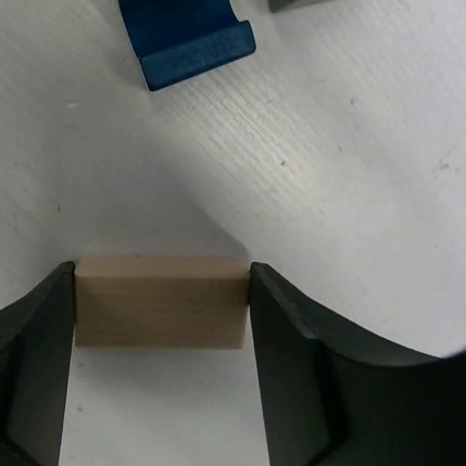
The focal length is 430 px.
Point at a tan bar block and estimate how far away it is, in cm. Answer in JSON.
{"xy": [160, 309], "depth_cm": 14.1}
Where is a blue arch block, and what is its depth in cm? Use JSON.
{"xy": [178, 3], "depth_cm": 11.2}
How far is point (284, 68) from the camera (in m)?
0.14
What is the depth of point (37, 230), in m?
0.14
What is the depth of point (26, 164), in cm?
13.9
